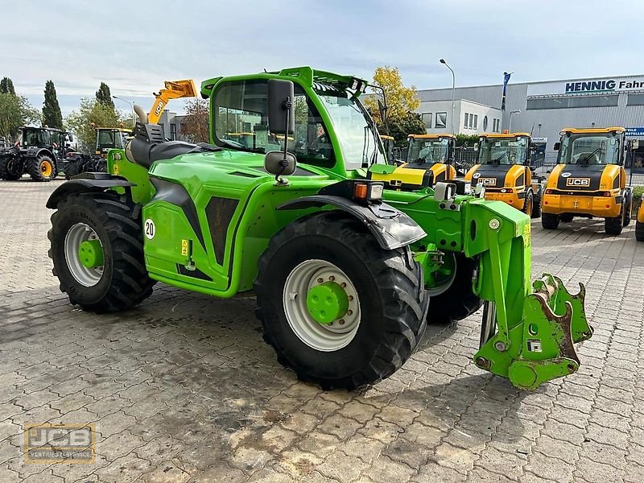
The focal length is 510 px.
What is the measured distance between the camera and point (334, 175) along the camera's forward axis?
4.22m

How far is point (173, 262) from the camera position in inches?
172

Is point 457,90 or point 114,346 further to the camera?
point 457,90

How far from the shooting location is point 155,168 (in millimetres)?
4625

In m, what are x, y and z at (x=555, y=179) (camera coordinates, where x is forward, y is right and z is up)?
(12.62, 5.82, 1.54)

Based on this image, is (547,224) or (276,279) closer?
(276,279)

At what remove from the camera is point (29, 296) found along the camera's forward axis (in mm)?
5723

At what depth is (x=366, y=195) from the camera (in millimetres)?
3377

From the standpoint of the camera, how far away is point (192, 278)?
4.23 m

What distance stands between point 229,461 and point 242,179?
2015 millimetres

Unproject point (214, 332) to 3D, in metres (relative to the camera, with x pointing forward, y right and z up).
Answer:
(4.63, -0.98, -0.84)

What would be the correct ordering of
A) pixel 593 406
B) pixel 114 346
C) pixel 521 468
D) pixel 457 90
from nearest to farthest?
pixel 521 468 → pixel 593 406 → pixel 114 346 → pixel 457 90

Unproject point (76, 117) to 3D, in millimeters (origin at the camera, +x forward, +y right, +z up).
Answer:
(47031, -22800, 11568)

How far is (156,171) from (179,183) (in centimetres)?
45

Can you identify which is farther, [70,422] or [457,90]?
[457,90]

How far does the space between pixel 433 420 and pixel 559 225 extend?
1203 cm

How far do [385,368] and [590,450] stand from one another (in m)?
1.25

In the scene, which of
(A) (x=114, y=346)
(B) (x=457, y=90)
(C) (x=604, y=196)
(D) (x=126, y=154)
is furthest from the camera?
(B) (x=457, y=90)

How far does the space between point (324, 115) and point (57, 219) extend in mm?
3086

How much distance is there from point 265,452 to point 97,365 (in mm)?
1810

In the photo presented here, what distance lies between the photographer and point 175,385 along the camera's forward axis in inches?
141

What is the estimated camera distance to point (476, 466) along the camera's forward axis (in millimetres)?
2748

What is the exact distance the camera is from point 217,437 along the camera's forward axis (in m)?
2.94
